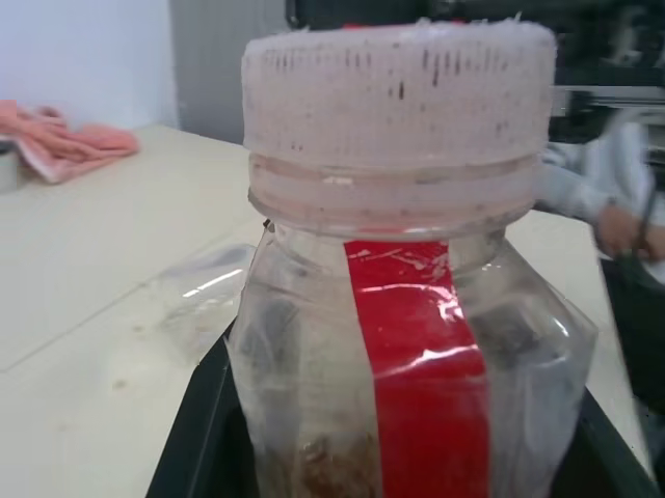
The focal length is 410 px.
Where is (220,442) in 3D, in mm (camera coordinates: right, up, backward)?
(-16, -28, -59)

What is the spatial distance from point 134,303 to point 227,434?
12.40 inches

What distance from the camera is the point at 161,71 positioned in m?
0.778

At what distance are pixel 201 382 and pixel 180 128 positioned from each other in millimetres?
879

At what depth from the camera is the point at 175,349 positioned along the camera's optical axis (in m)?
0.299

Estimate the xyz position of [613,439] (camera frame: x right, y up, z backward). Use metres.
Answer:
(0.044, -0.029, -0.063)

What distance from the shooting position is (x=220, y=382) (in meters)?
0.066

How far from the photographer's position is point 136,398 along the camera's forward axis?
25.9 cm

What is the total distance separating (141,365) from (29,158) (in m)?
0.383

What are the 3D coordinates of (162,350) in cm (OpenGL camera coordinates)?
(-12.4, -7.3, -29.7)

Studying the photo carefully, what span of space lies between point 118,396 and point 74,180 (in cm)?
40.0

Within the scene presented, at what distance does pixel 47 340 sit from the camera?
0.293 meters

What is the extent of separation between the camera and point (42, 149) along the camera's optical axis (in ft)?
1.691

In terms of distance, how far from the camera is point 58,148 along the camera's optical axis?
1.750ft

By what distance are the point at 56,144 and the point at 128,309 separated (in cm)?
33.4

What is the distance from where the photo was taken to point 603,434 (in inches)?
2.50

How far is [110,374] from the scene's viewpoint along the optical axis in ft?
0.897
